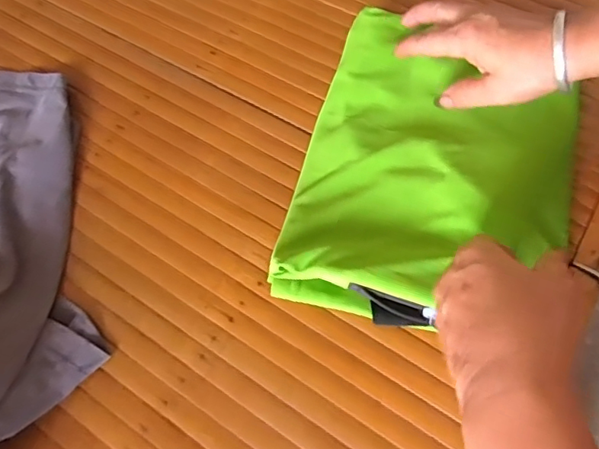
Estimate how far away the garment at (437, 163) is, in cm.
39.7
